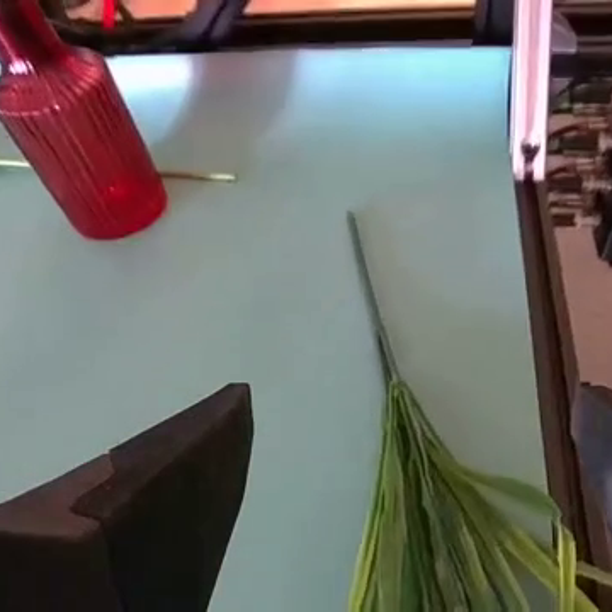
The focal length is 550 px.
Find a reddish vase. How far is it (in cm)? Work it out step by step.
Pixel: (53, 94)
Edges: (11, 135), (114, 84)
Size in pixels = √((114 - 11)² + (135 - 84)²) = 115 px
Actual size ≈ 5.6 cm
Depth = focal length × actual size / size in pixels = 550 × 5.6 / 115 = 26.8 cm
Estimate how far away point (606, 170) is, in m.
0.451
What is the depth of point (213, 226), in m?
0.318
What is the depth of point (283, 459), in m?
0.233
